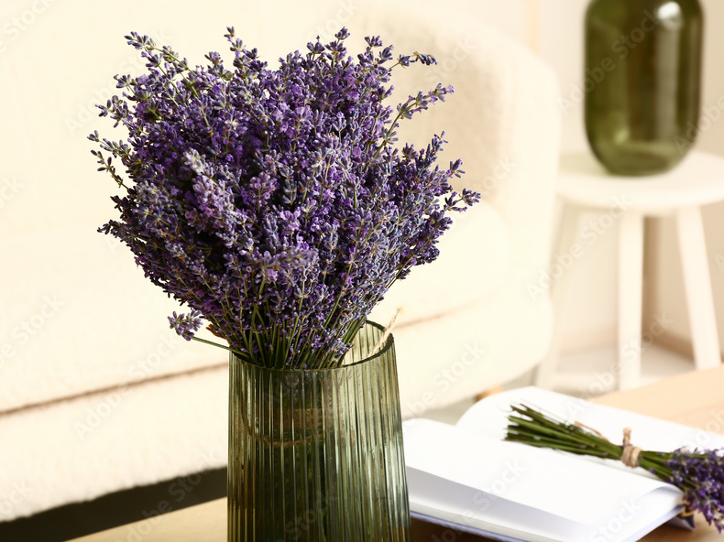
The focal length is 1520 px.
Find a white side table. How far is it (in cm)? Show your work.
Pixel: (630, 217)
Endpoints: (628, 387), (653, 175)
Size in pixels = sqrt((653 - 628)^2 + (387 - 175)^2) = 213 px
True size ≈ 36.2 cm
Distance = focal length * true size / size in pixels = 1520 * 36.2 / 213 = 258.3 cm
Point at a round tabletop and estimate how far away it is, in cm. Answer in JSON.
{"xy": [650, 189], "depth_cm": 249.7}
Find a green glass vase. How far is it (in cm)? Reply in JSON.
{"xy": [641, 66], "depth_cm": 255.3}
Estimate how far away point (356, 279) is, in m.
1.341
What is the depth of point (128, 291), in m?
2.005
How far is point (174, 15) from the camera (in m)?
2.480
